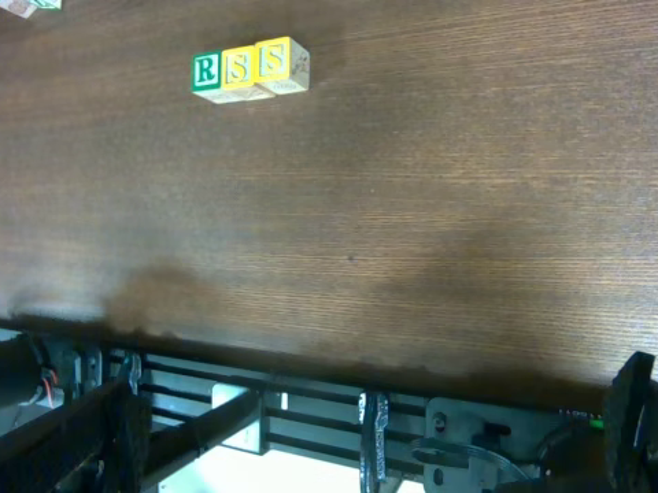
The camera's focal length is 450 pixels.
point (x=36, y=364) depth value ... 430 millimeters
measured depth of point (x=549, y=182) ... 276 millimeters
3D distance between point (x=373, y=443) and point (x=36, y=364) ... 331 millimeters
